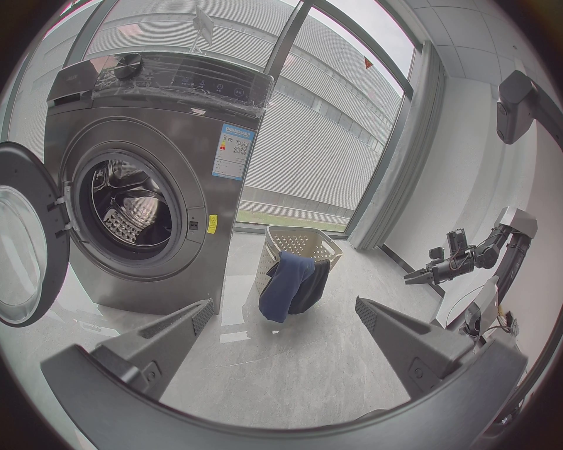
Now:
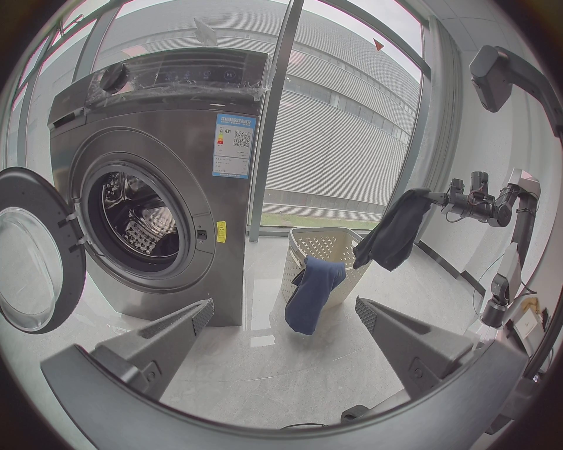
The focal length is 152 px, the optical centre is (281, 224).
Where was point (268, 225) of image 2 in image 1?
[242, 221]
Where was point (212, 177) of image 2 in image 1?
[211, 176]
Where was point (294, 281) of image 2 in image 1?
[268, 273]
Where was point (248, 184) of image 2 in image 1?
[240, 185]
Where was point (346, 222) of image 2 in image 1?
[316, 223]
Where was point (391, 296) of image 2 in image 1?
[354, 291]
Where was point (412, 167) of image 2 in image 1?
[381, 178]
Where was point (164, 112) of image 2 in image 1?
[175, 112]
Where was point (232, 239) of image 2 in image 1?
[220, 231]
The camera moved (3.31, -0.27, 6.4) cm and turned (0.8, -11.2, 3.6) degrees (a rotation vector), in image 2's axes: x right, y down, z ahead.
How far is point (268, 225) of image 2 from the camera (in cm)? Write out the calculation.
Same point in image 1: (242, 221)
Lens distortion: small
Without the rotation = (242, 221) rotated by (-0.8, 11.2, -3.6) degrees = (272, 225)
Parallax in x = 272 - 268 = 4 px, too small to triangulate
Estimated depth ≈ 124.7 cm
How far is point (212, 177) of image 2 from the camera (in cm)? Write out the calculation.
Same point in image 1: (211, 176)
Lens distortion: too large to triangulate
Estimated depth ≈ 26.0 cm
